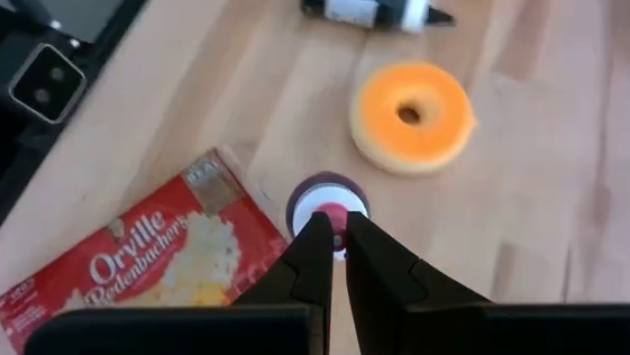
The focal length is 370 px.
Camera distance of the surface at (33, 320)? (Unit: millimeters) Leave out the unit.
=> 201
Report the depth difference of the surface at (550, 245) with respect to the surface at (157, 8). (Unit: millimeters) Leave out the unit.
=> -56
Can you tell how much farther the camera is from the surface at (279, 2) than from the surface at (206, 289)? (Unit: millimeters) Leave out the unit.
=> 85
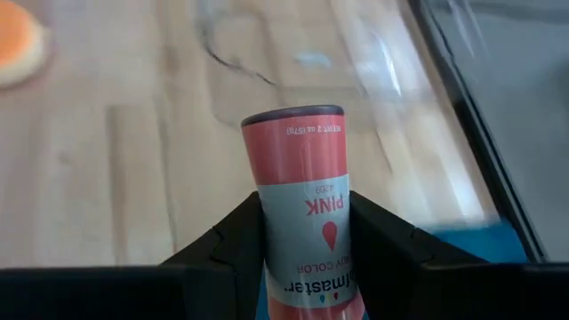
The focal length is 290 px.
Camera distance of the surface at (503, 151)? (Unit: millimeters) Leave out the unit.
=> 357
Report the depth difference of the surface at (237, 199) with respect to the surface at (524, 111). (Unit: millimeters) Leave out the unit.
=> -180
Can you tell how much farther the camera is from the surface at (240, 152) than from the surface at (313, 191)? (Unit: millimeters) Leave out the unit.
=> 196
